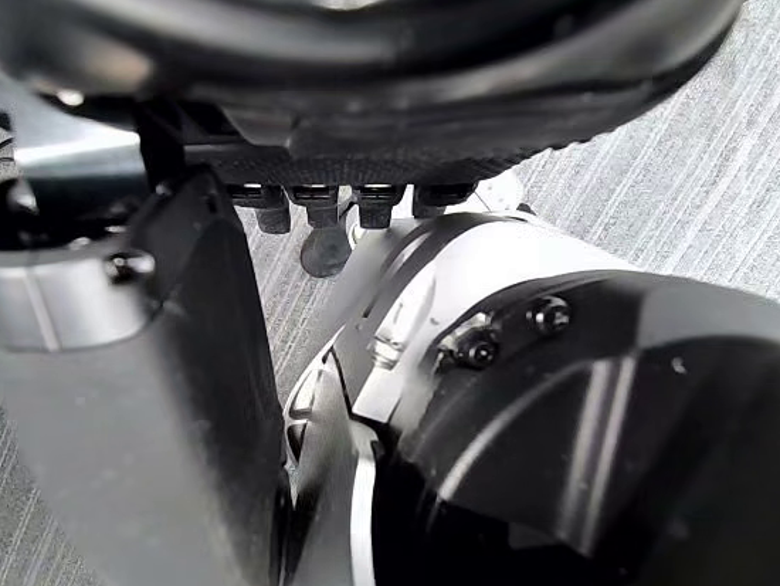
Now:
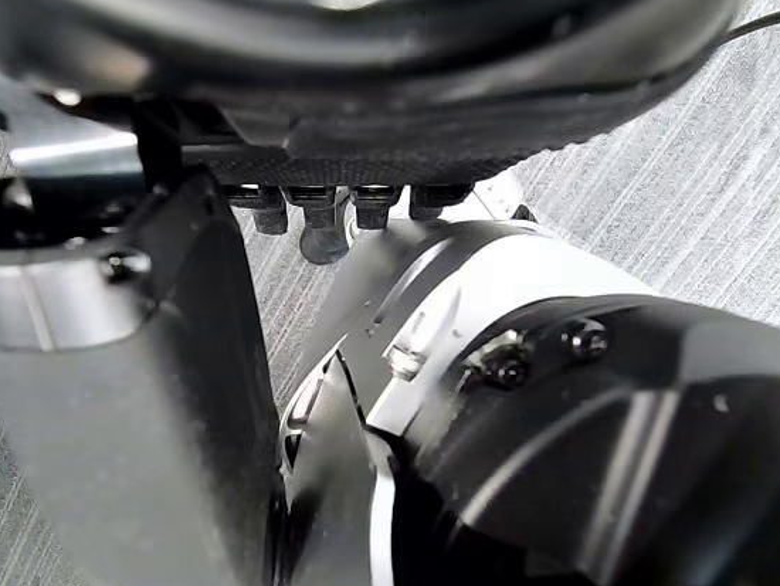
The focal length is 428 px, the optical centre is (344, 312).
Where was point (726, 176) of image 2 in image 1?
[718, 168]
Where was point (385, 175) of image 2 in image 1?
on the gripper
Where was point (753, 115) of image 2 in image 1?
[738, 108]
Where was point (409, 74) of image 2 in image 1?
on the gripper
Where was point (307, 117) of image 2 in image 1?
on the gripper
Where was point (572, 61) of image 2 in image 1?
on the gripper
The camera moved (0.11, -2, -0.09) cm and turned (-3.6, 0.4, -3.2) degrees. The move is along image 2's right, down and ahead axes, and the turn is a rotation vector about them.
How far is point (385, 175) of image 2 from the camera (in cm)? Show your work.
Match in image 1: it moves with the camera, so can't triangulate
Estimated depth ≈ 9.9 cm
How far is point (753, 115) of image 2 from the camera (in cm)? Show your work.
Match in image 1: (738, 108)
Lens distortion: small
With the camera's turn undone = (738, 108) rotated by (3.6, -0.4, 3.2) degrees = (756, 99)
Parallax in y = 99 − 115 = -16 px
Pixels from centre = 99 − 312 = -213 px
Depth = (focal length × move down − pixels from centre × move ahead) ÷ parallax = (428 × (-2) − (-213) × (-0.09)) ÷ (-16) = (-856 − 19.17) ÷ (-16) = -875.17 ÷ (-16) = 54.7 cm
